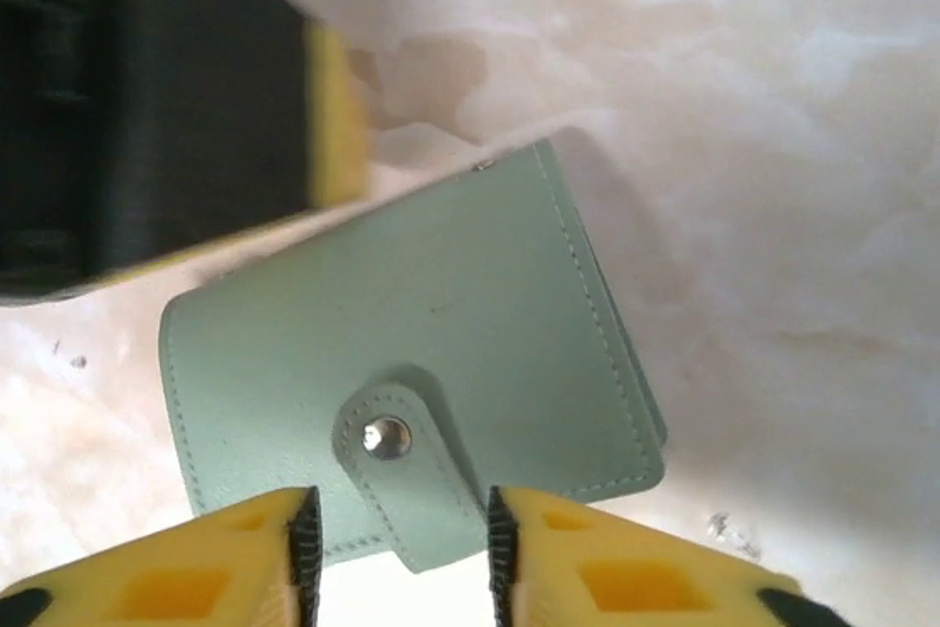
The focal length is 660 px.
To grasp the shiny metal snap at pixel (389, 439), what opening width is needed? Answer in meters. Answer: ~0.011 m
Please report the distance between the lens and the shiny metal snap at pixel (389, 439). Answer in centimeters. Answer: ~14.5 cm
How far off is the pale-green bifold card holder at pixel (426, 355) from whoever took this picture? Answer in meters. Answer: ~0.145 m
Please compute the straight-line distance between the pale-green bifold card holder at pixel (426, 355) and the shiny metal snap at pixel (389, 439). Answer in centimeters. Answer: ~2.0 cm
